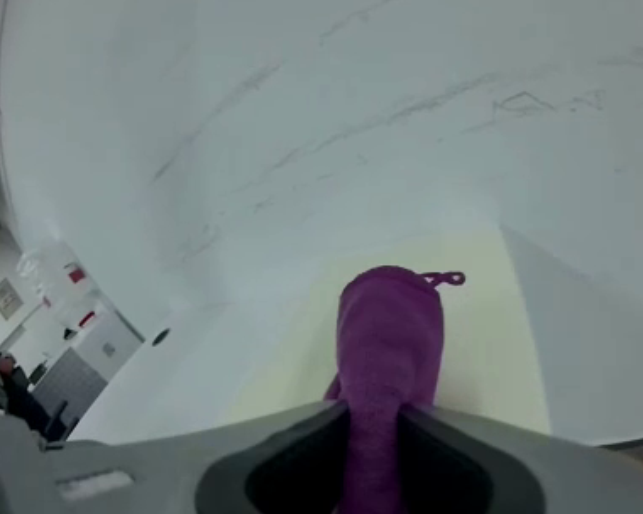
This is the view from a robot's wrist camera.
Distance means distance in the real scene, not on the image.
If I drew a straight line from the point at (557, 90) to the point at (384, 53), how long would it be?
Around 17.2 cm.
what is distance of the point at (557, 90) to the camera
Around 15.7 cm.
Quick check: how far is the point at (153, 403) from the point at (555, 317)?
Around 69.0 cm.
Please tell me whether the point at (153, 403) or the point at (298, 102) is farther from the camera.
The point at (153, 403).
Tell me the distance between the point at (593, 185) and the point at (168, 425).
Around 64.2 cm.
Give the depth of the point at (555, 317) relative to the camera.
Around 26.6 cm.
